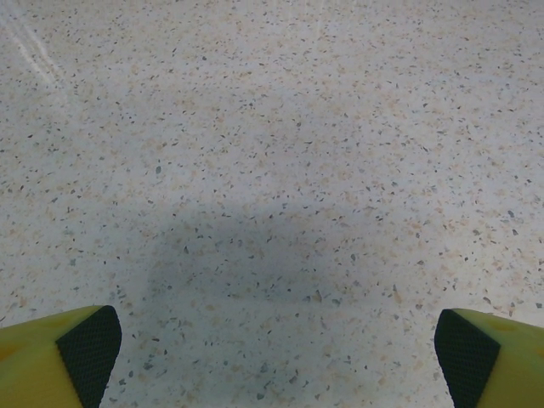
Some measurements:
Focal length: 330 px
Depth reading at the surface at (89,133) in cm? Answer in JSON.
Answer: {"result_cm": 22}
i need the depth for the surface at (520,166)
Give it in cm. Answer in JSON.
Answer: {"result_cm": 21}
Which of the surface at (541,227) or the surface at (174,387) is the shorter distance from the camera? Answer in JSON.
Answer: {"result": "surface at (174,387)"}
How much distance lies between the surface at (174,387) and the surface at (274,338), point to point in cm? Answer in JSON.
Answer: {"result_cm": 5}
what is distance of the surface at (274,338) to the camera
Give it in cm. Answer in JSON.
Answer: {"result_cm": 16}
I want to know how far the surface at (460,51) is from the camera. Give it in cm. Answer in JSON.
Answer: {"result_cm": 26}
